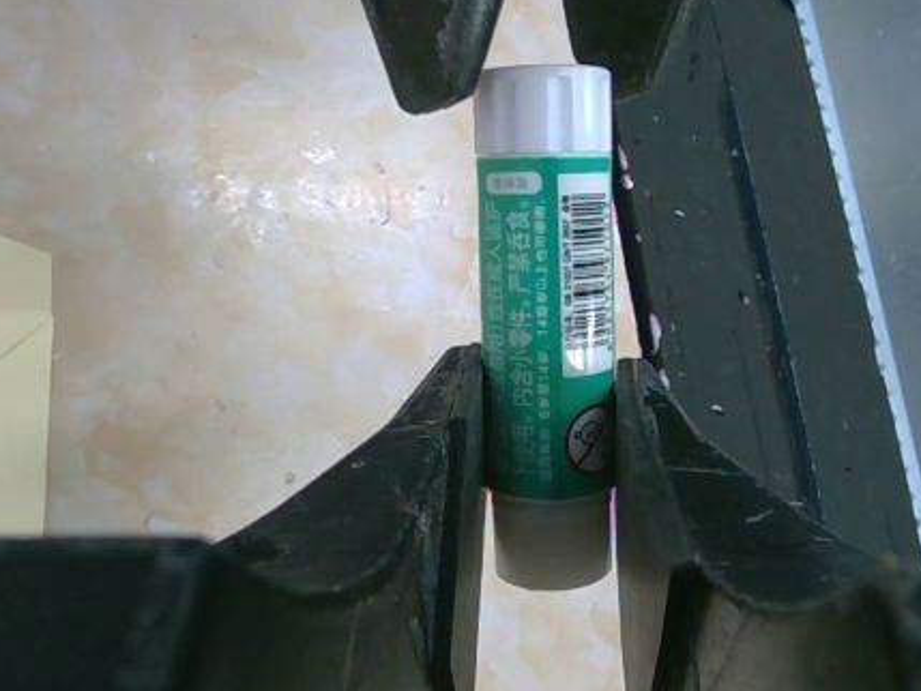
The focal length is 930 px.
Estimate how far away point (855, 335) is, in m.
0.396
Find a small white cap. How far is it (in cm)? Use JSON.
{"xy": [548, 531], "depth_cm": 12.9}
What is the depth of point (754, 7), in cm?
41.6
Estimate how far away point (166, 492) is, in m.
0.249
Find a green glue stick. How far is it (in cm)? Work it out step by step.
Location: (542, 101)
Endpoints: (542, 67), (550, 588)
Span in the image = sqrt((550 - 542)**2 + (588 - 67)**2) = 521 px
Real span ~ 7.2 cm
Depth = focal length * real span / span in the image = 930 * 7.2 / 521 = 12.9 cm
